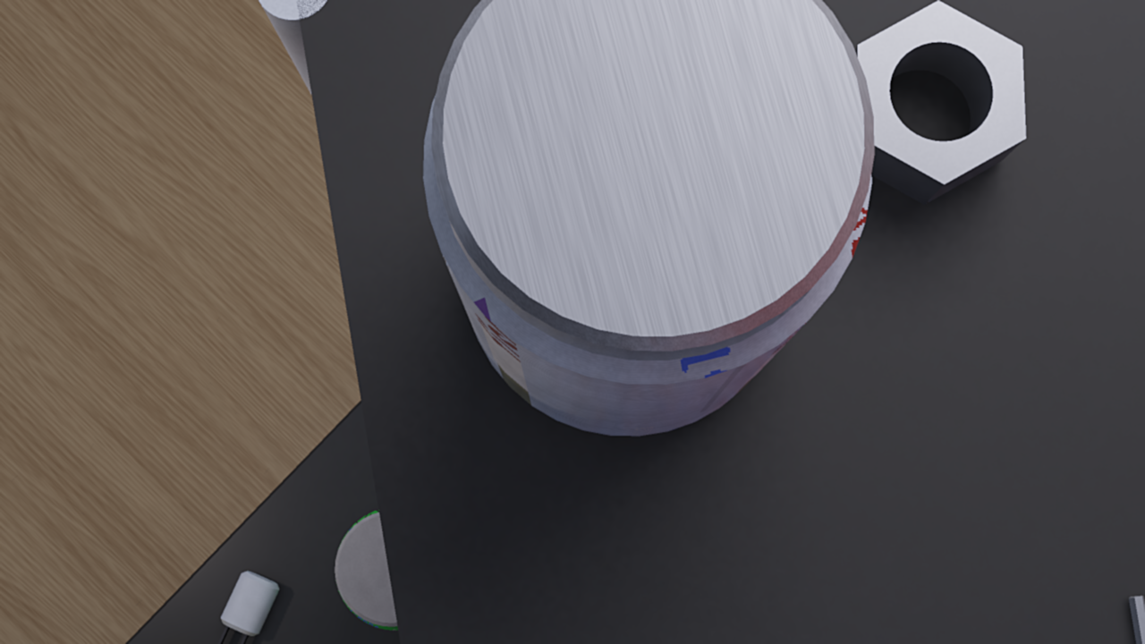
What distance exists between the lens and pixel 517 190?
0.236 metres

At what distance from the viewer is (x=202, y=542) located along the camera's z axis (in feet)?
5.160

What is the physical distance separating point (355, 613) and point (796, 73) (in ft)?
2.094

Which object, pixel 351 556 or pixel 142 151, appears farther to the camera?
pixel 142 151

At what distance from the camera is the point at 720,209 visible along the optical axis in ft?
0.772

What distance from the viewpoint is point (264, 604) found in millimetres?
915

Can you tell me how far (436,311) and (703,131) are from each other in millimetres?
138

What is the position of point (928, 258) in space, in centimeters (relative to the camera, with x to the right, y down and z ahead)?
(8.6, -1.5, 36.4)

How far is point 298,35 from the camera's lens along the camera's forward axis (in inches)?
15.14

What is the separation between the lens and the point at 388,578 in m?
0.826

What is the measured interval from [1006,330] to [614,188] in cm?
16.1

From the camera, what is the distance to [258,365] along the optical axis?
1.603 m

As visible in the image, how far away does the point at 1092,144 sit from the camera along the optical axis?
0.368 metres

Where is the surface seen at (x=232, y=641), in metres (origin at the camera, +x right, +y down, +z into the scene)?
(-0.211, 0.198, 0.929)

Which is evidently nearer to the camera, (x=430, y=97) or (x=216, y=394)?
(x=430, y=97)

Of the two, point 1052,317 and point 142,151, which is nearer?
point 1052,317

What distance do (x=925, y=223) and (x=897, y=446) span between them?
55mm
